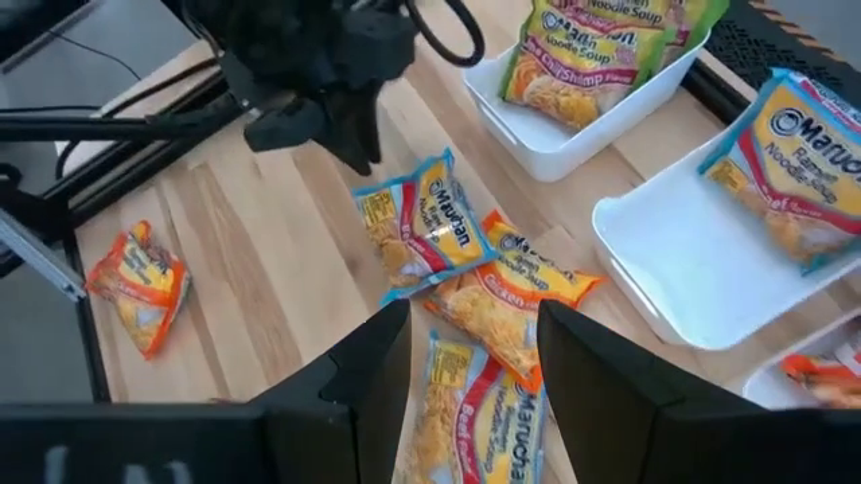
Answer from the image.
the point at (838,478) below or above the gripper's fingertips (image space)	below
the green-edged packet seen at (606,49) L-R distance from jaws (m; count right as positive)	+0.141
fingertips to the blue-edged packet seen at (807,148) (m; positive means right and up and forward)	[+0.265, +0.012, +0.230]
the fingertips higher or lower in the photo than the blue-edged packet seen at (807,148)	lower
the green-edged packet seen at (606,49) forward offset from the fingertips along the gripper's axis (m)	0.330
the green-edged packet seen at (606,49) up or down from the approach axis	up
